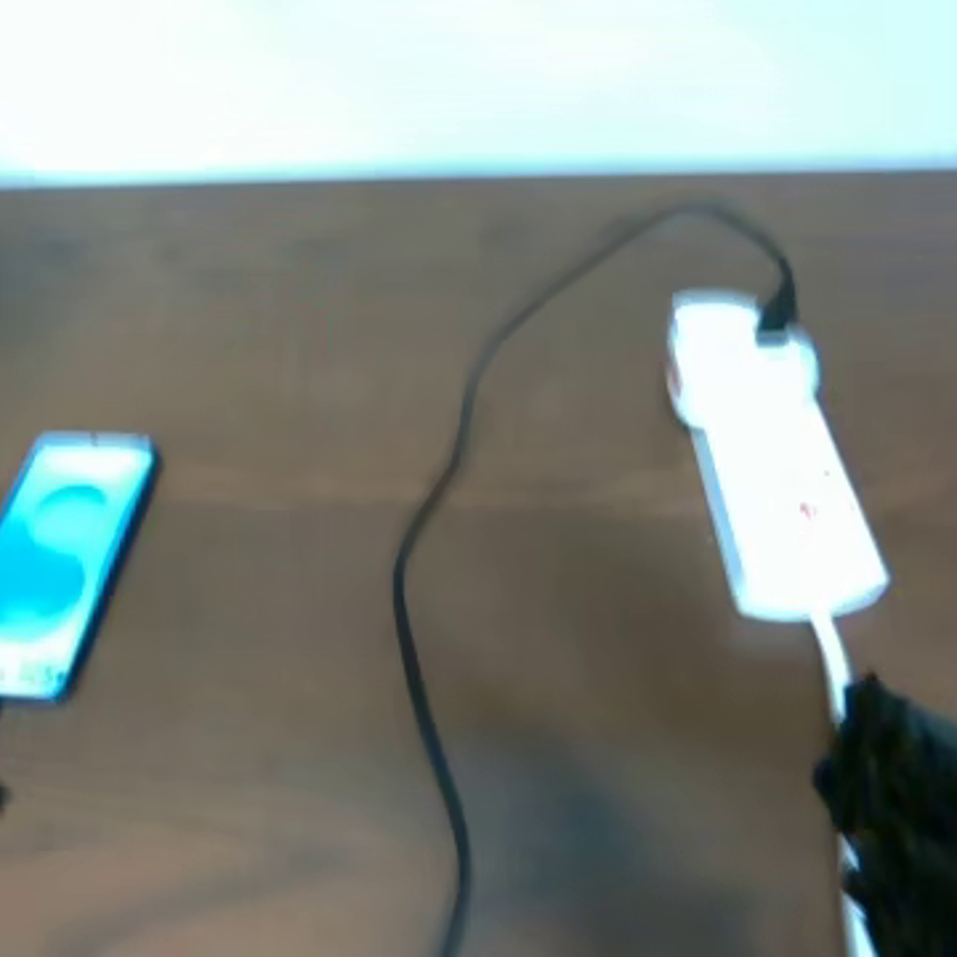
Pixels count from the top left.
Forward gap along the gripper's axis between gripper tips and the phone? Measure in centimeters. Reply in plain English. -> Looks like 27.8 cm.
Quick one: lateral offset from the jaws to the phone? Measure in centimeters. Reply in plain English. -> About 16.9 cm left.
